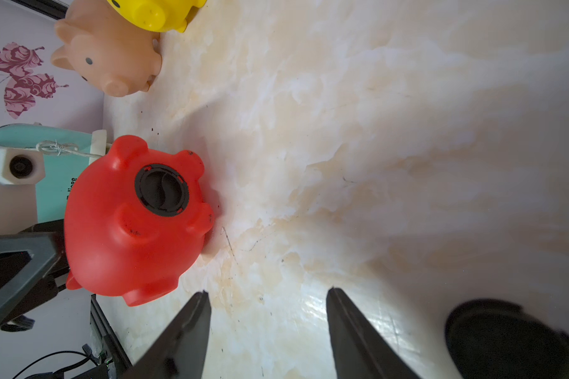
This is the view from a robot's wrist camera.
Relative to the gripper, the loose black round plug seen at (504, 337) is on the right.
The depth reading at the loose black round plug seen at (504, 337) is 7.5 cm.
